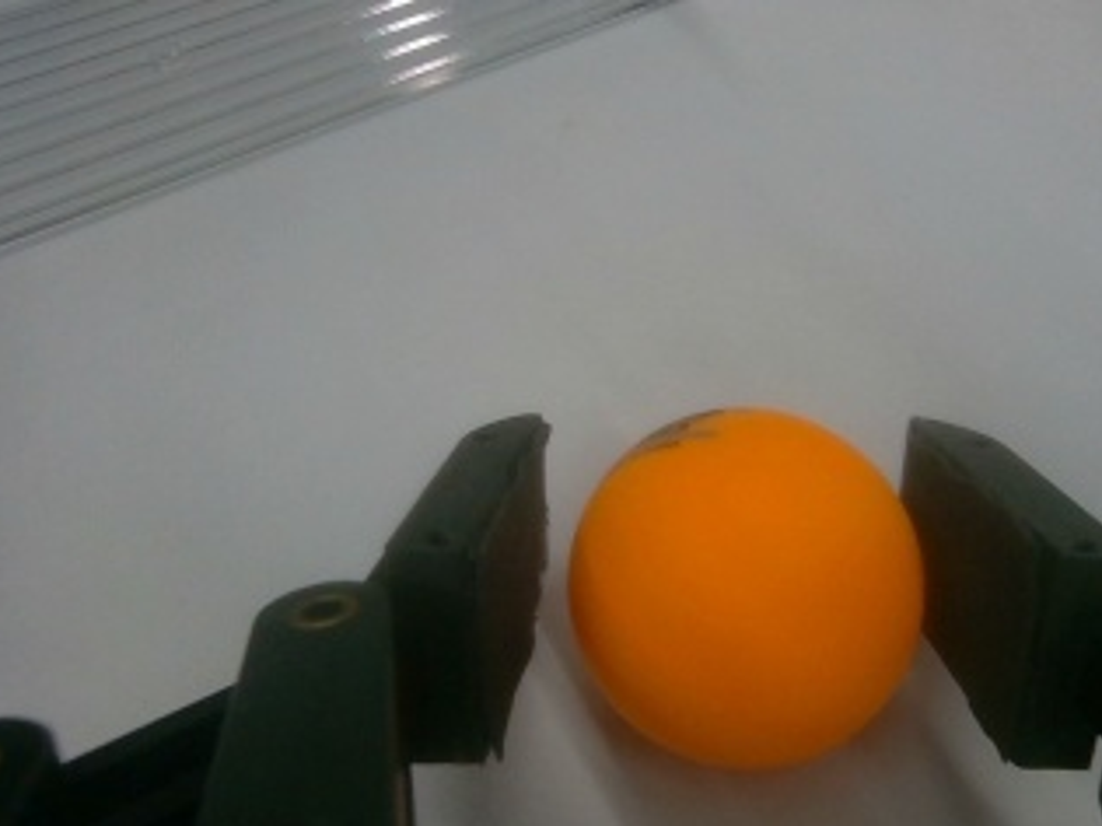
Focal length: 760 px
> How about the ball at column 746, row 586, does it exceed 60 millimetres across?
nope
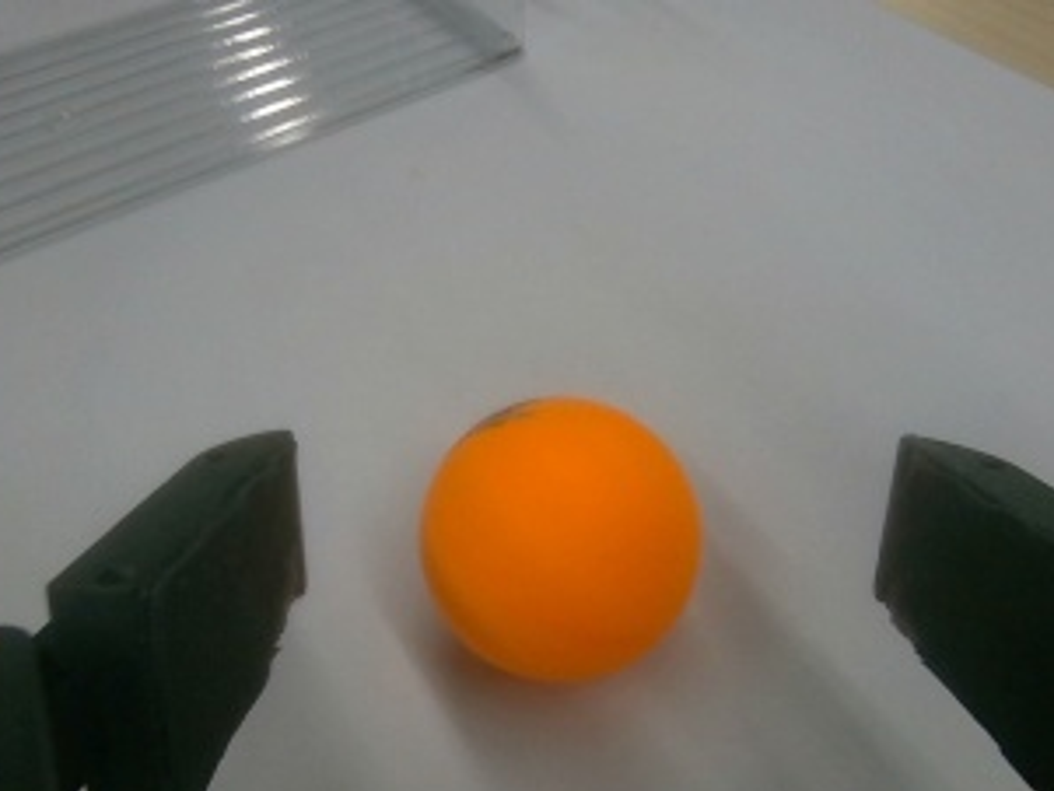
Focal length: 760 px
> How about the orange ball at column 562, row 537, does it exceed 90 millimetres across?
nope
